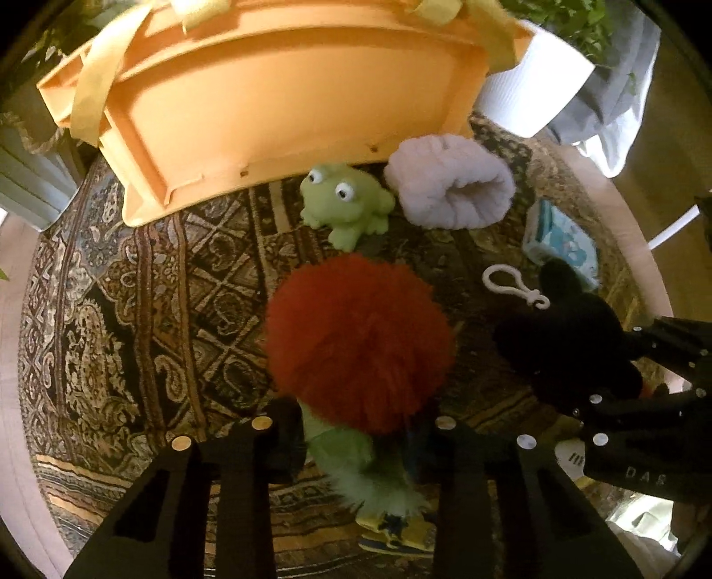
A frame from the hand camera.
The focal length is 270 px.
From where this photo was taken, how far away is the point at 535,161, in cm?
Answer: roughly 23.5 cm
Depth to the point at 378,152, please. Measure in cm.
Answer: roughly 17.7 cm
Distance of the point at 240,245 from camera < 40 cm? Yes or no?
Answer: yes
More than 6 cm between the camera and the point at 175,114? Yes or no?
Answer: yes
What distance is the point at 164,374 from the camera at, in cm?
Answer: roughly 12.4 cm
